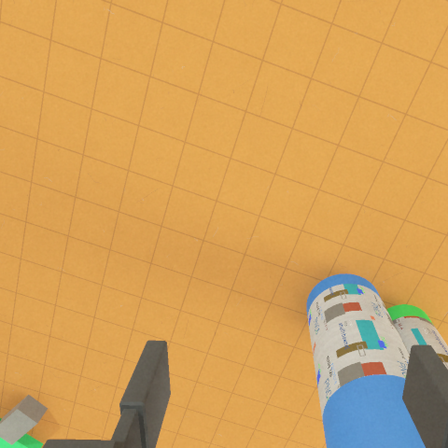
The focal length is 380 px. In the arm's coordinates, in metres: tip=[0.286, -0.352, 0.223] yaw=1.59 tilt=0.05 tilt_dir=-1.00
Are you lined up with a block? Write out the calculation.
Block: pixel (20, 420)
Where the gripper would land: (279, 200)
Offset right in the picture ≈ -0.217 m
Offset up in the picture ≈ -0.198 m
Picture right, in the arm's axes = (cos(yaw), sin(yaw)) = (cos(1.59), sin(1.59)) = (-0.019, 1.000)
Picture up, in the arm's axes = (-sin(yaw), cos(yaw)) = (-1.000, -0.019)
Move = offset right * picture right + offset up * picture up = -0.217 * (-0.019, 1.000) + (-0.198) * (-1.000, -0.019) = (0.202, -0.213) m
New position = tip + move = (0.286, -0.352) + (0.202, -0.213) = (0.488, -0.565) m
Length of the move = sqrt(0.202^2 + (-0.213)^2) = 0.294 m
Lined up (within 0.02 m)? 0.294 >= 0.02, so no
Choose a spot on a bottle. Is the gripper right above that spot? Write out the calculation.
Bottle: pixel (358, 366)
Where the gripper would land: (279, 200)
Offset right in the picture ≈ 0.040 m
Offset up in the picture ≈ -0.057 m
Picture right, in the arm's axes = (cos(yaw), sin(yaw)) = (cos(1.59), sin(1.59)) = (-0.019, 1.000)
Picture up, in the arm's axes = (-sin(yaw), cos(yaw)) = (-1.000, -0.019)
Move = offset right * picture right + offset up * picture up = 0.040 * (-0.019, 1.000) + (-0.057) * (-1.000, -0.019) = (0.056, 0.041) m
New position = tip + move = (0.286, -0.352) + (0.056, 0.041) = (0.342, -0.311) m
Length of the move = sqrt(0.056^2 + 0.041^2) = 0.069 m
Lined up (within 0.02 m)? 0.069 >= 0.02, so no
